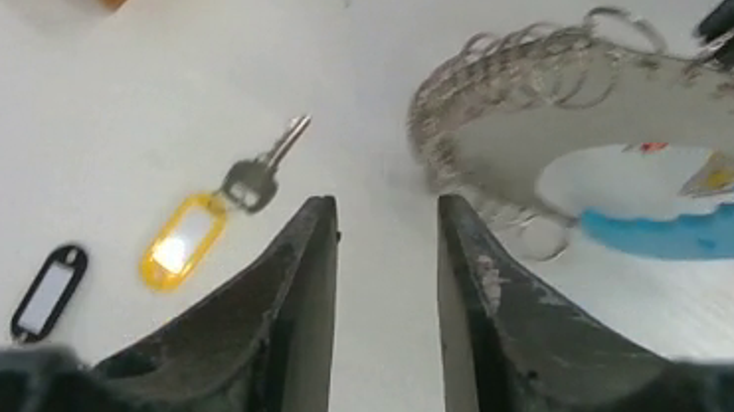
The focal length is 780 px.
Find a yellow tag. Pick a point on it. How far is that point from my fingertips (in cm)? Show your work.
Where the fingertips would meet: pixel (383, 209), depth ≈ 14.9 cm
Yellow tag: pixel (196, 224), depth ≈ 35.4 cm
Forward = object depth − fingertip depth = 35.4 − 14.9 = 20.5 cm
Right of the fingertips ≈ -8.9 cm
Down from the fingertips ≈ 3.4 cm
Distance = √(forward² + right² + down²) = √(20.5² + (-8.9)² + 3.4²) = 22.6 cm
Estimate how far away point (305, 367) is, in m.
0.103
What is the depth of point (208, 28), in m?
0.392
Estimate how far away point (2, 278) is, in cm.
35.8
